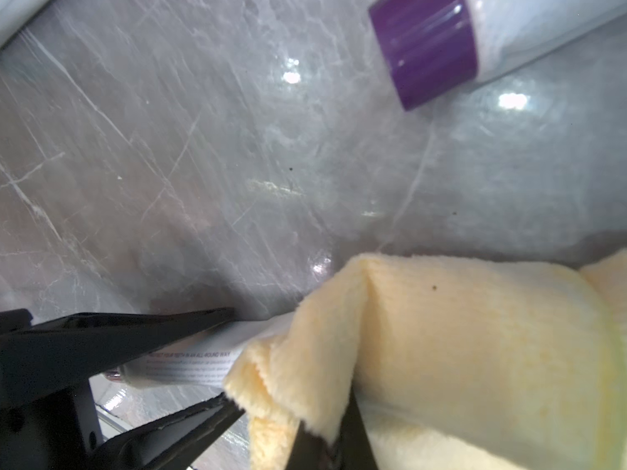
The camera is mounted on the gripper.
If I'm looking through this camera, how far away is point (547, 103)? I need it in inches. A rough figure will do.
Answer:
around 3 inches
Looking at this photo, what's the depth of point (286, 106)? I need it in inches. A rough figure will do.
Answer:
around 4 inches
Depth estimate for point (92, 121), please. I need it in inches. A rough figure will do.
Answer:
around 6 inches
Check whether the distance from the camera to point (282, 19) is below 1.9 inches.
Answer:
no
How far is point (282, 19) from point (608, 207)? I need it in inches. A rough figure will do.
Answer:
around 5 inches
